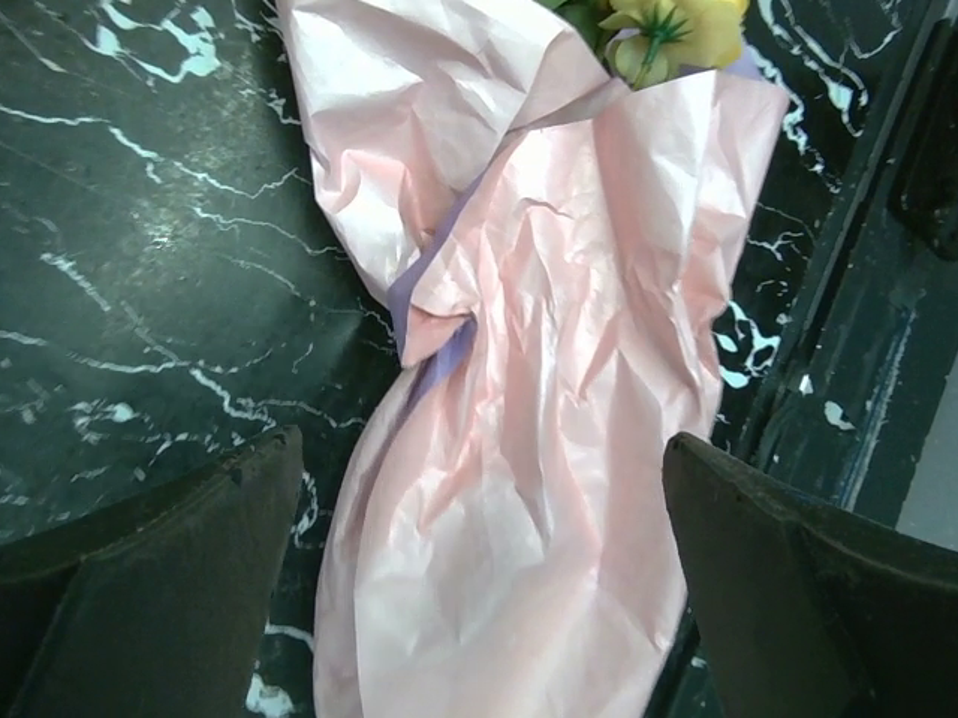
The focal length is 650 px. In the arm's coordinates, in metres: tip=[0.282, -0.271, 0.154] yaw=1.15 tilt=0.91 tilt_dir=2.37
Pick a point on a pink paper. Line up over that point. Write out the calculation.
Pink paper: pixel (503, 591)
Spot straight below the gripper: (382, 406)
Error right in the image ≈ 0.039 m
Error up in the image ≈ -0.065 m
Image right, in the arm's axes = (cos(yaw), sin(yaw)) = (cos(1.15), sin(1.15)) = (0.408, 0.913)
Image up, in the arm's axes = (-sin(yaw), cos(yaw)) = (-0.913, 0.408)
Move = error right × image right + error up × image up = 0.039 × (0.408, 0.913) + (-0.065) × (-0.913, 0.408) = (0.075, 0.009) m
New position = tip + move = (0.282, -0.271) + (0.075, 0.009) = (0.357, -0.262) m
Distance to move = √(0.075² + 0.009²) = 0.076 m
Already lined up (within 0.02 m)? 0.076 ≥ 0.02, so no
